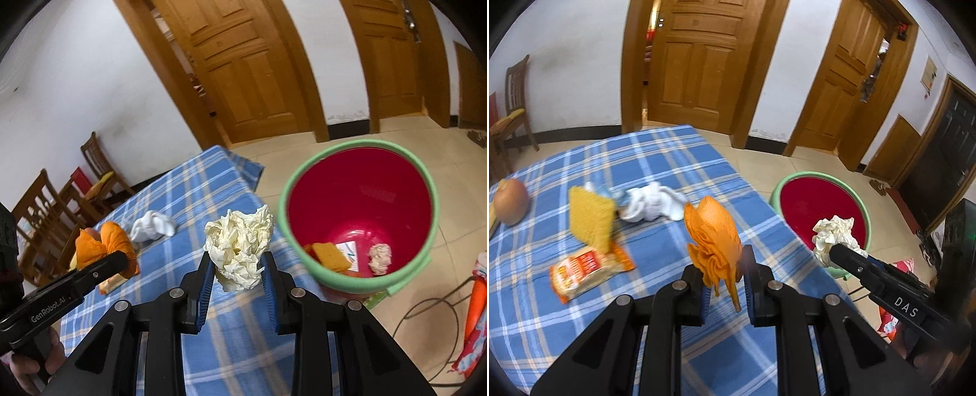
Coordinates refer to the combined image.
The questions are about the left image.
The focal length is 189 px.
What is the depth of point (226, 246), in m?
0.11
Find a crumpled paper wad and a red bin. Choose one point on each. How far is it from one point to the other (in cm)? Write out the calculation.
Crumpled paper wad: pixel (239, 247), depth ≈ 11.2 cm
Red bin: pixel (359, 198), depth ≈ 34.2 cm
Gap in the image plane ≈ 26.0 cm
Depth gap = 34.2 - 11.2 = 23.0 cm
Total distance = sqrt(gap in the image plane^2 + depth gap^2) = sqrt(26.0^2 + 23.0^2) = 34.7 cm
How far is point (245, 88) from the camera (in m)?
1.30
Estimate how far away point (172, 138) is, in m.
1.41
